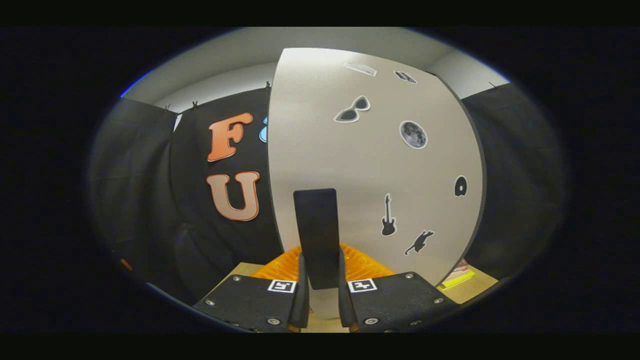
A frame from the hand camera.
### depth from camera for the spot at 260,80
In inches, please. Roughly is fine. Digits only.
31

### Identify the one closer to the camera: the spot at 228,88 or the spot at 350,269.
spot at 350,269

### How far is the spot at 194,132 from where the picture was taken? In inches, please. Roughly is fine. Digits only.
26

